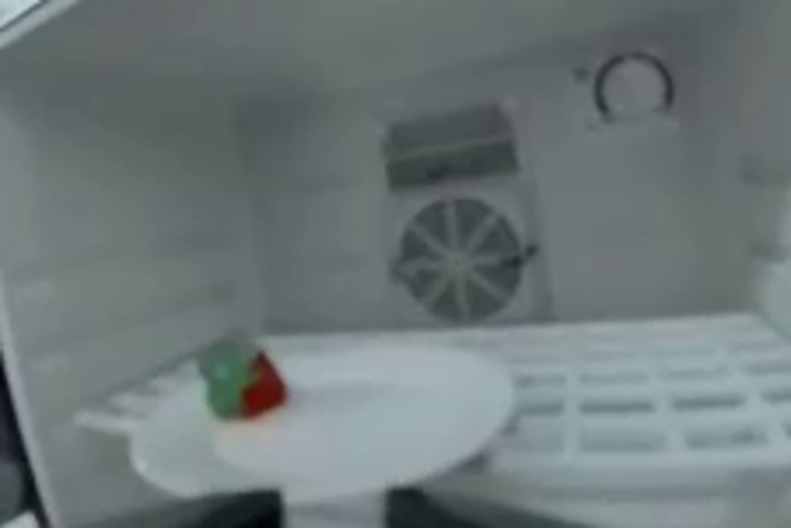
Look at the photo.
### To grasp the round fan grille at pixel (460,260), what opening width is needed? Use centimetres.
It measures about 8.4cm.

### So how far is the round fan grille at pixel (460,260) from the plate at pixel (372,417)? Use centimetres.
About 16.5cm apart.

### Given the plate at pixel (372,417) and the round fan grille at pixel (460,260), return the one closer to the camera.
The plate.

